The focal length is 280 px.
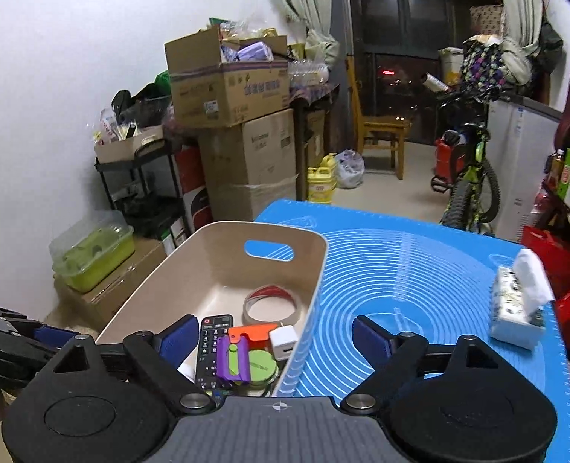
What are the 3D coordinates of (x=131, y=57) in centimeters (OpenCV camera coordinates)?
(-77.9, -92.8, 109.0)

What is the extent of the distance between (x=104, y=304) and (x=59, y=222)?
491 millimetres

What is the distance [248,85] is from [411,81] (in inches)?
101.64

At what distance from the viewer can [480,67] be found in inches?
55.57

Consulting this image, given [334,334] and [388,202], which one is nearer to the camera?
[334,334]

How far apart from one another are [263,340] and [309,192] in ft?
4.64

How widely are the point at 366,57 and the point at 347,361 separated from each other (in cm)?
327.5

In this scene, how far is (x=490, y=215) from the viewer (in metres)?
1.31

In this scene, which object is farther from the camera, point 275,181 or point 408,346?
point 275,181

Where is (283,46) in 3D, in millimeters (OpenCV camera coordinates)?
(-3, -878, 1119)

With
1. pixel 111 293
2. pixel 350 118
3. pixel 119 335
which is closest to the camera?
pixel 119 335

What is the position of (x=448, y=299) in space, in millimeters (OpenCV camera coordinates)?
(284, 111, 415)

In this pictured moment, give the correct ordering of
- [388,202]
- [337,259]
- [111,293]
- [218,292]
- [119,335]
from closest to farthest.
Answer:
[119,335], [218,292], [337,259], [111,293], [388,202]

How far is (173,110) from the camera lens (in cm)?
107.5

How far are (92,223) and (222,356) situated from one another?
0.97m

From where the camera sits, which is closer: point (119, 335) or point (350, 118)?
point (119, 335)

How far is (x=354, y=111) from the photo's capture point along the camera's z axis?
1.95 metres

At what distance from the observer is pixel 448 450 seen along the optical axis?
33 mm

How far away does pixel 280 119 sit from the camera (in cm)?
119.4

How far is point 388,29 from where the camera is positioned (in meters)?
2.37

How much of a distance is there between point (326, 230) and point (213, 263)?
0.913 ft

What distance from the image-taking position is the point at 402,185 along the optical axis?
6.542ft

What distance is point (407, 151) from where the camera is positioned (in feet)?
8.98
